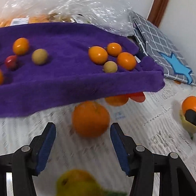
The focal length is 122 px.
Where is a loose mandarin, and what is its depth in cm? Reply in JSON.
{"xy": [90, 119], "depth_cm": 11.7}
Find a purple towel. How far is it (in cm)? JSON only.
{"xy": [50, 87], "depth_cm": 12.8}
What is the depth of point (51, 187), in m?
0.087
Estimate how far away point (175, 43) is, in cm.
45.5
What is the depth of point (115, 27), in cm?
30.2
